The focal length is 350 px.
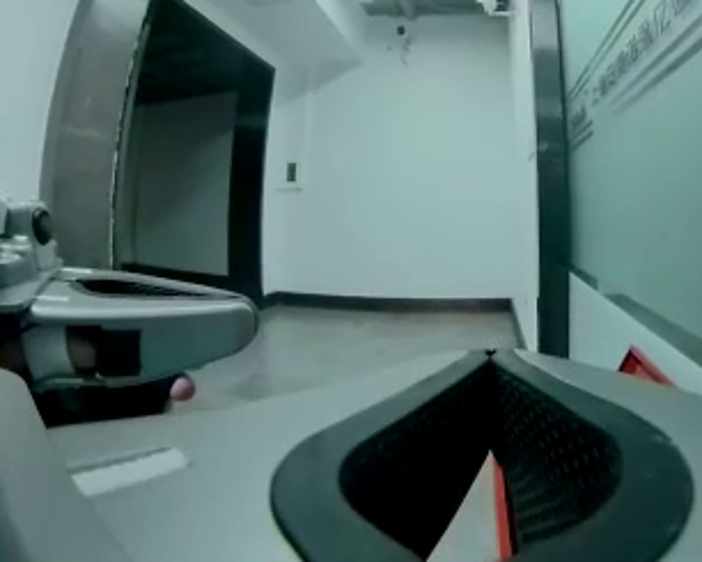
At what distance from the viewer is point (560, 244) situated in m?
1.110

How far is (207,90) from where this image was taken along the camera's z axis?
4.075 meters

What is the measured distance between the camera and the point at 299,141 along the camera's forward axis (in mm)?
3853

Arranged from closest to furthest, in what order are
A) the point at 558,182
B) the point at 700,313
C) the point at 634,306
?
the point at 700,313 → the point at 634,306 → the point at 558,182

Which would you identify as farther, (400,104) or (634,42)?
(400,104)

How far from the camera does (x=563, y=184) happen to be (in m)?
1.062

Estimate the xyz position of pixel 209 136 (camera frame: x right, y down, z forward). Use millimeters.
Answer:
(-1848, -1665, 4227)

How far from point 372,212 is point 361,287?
825 millimetres

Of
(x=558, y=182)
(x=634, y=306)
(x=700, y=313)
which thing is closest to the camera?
(x=700, y=313)

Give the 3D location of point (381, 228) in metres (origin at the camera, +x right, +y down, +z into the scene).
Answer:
(0.314, -0.552, 3.719)

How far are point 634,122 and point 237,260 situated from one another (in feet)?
13.460

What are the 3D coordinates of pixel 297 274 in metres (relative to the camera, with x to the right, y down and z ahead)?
(-0.601, -0.070, 4.111)

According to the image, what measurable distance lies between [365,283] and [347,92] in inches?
84.32

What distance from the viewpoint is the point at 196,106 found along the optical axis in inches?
167.90

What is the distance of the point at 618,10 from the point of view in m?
0.429

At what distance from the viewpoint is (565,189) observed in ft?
3.481

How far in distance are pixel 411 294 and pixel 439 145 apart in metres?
1.633

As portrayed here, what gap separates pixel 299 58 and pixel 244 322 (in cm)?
441.5

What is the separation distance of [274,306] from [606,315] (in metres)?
3.619

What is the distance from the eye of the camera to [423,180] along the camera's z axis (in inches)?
137.62

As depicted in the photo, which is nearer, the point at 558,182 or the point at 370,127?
the point at 558,182

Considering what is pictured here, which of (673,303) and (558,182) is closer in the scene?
(673,303)

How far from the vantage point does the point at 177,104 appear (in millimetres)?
4357
